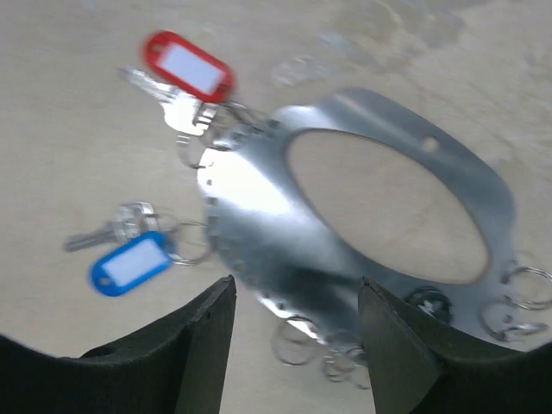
> Is the blue-tagged key at 138,259 small enough across to fit a 0.43 in opening?
A: Yes
B: No
B
> How wide is the red-tagged key at 177,59 where the fingers would close on it?
0.8 in.
> Quick question, how long is the blue-tagged key at 138,259?
A: 1.3 in
B: 4.1 in
C: 1.9 in
D: 2.8 in
C
> What would a ruler say the red-tagged key at 177,59 is, lengthwise?
A: 3.7 in
B: 2.0 in
B
